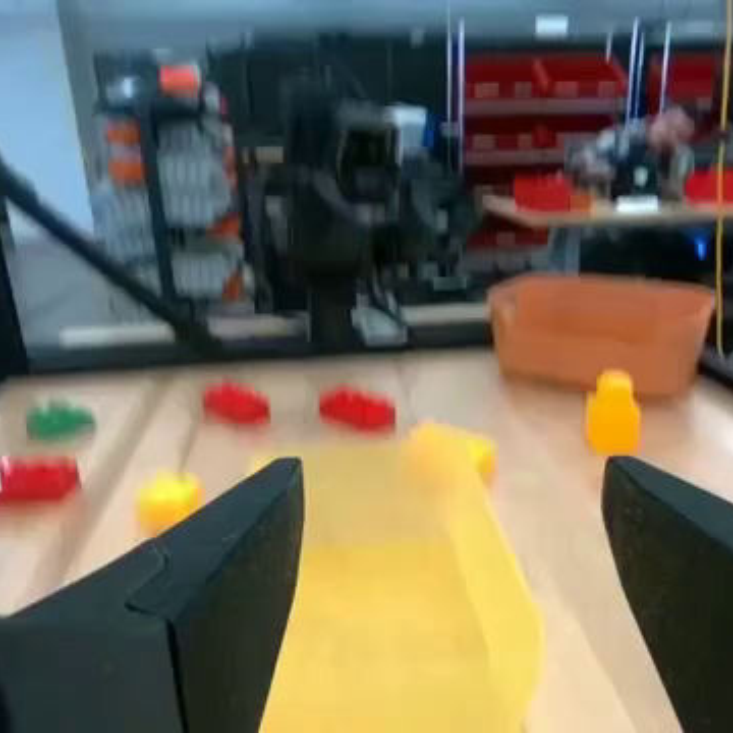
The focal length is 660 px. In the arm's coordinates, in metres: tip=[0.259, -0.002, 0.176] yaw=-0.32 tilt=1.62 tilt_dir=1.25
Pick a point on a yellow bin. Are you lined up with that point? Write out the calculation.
Yellow bin: pixel (414, 634)
Going straight down, the gripper lands: below the image
Offset right in the image ≈ -0.006 m
Offset up in the image ≈ 0.174 m
Image right, in the arm's axes = (cos(yaw), sin(yaw)) = (cos(-0.32), sin(-0.32)) = (0.949, -0.315)
Image up, in the arm's axes = (-sin(yaw), cos(yaw)) = (0.315, 0.949)
Move = offset right * image right + offset up * image up = -0.006 * (0.949, -0.315) + 0.174 * (0.315, 0.949) = (0.049, 0.167) m
Goal = tip + move = (0.259, -0.002) + (0.049, 0.167) = (0.308, 0.165) m
Distance to move = sqrt(0.049^2 + 0.167^2) = 0.174 m
Lined up (within 0.02 m)? 0.174 >= 0.02, so no
